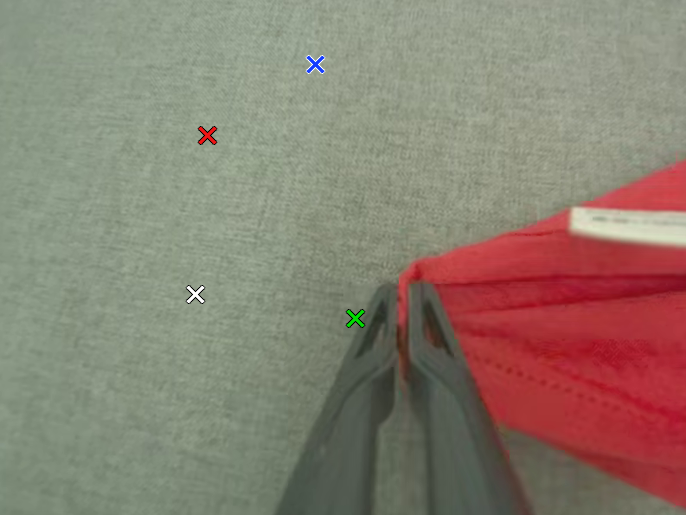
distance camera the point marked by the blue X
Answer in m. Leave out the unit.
0.131
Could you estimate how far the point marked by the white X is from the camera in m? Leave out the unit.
0.112
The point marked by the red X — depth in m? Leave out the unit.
0.128
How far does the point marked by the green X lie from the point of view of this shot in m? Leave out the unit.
0.102
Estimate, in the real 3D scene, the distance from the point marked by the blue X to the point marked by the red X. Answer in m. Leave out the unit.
0.039
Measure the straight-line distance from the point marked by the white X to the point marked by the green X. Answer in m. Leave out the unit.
0.041
